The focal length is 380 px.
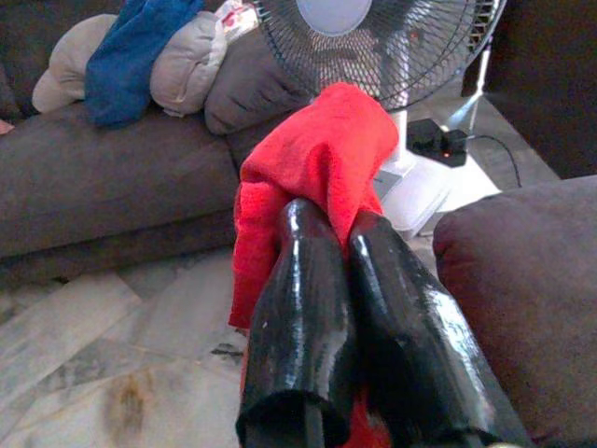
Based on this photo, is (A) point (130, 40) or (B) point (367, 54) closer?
(B) point (367, 54)

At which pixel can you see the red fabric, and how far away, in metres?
(317, 159), 0.086 metres

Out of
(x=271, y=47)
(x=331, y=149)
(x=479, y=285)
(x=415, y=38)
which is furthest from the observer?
(x=271, y=47)

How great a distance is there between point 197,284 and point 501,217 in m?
0.924

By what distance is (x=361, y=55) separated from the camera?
1.742 feet

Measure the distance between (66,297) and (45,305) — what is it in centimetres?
6.2

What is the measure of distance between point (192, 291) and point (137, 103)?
53.5 cm

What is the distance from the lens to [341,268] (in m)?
0.065

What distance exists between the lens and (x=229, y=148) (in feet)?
3.016

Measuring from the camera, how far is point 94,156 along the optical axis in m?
0.920

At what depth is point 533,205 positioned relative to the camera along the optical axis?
37.7 cm

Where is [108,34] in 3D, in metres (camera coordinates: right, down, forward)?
(-0.461, -0.456, 0.917)

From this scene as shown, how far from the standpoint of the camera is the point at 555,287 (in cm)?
31.4

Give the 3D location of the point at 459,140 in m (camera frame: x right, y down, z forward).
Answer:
(0.346, -0.173, 0.807)

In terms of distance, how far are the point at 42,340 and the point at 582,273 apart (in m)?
1.227

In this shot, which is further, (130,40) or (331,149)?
(130,40)

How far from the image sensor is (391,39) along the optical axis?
50.5 cm

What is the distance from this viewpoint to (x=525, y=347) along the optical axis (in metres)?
0.303
